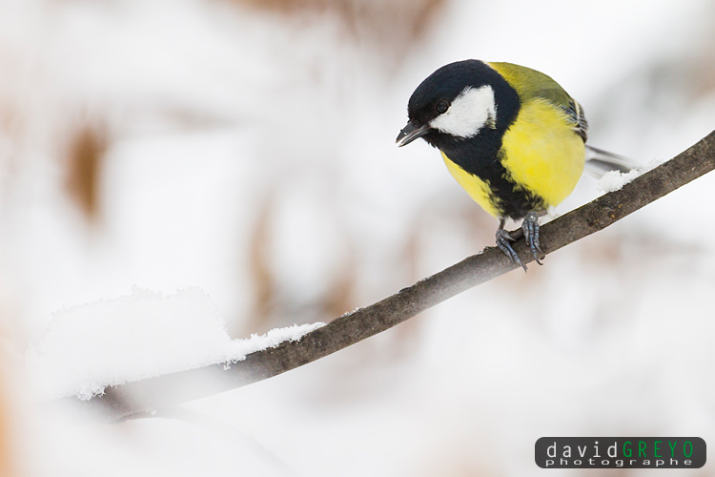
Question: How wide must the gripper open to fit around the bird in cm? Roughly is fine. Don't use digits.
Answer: Six centimetres

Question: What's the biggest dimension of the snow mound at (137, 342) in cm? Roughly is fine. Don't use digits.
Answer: Ten centimetres

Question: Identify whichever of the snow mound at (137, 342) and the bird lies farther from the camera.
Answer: The bird

